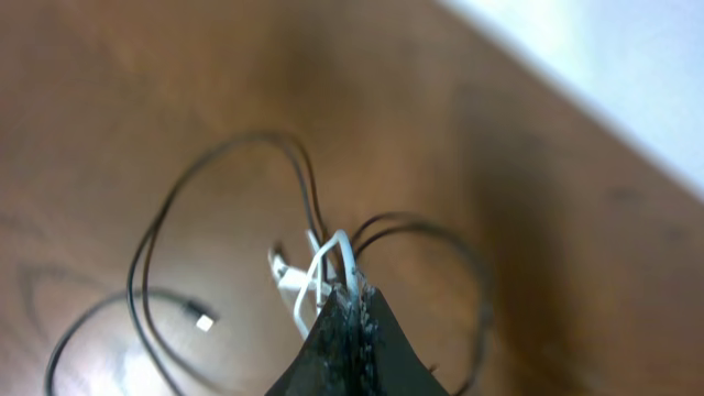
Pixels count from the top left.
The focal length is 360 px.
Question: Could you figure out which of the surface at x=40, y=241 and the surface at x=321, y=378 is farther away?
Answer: surface at x=40, y=241

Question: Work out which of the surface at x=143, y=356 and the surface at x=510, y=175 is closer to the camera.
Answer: surface at x=143, y=356

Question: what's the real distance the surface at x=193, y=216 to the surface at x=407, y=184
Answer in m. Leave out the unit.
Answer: 0.229

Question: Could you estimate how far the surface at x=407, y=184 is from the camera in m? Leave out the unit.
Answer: 0.403

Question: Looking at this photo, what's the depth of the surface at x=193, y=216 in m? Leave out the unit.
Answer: 0.357

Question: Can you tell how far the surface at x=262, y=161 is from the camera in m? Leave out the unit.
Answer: 0.381

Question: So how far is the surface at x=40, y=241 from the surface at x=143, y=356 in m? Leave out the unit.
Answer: 0.145

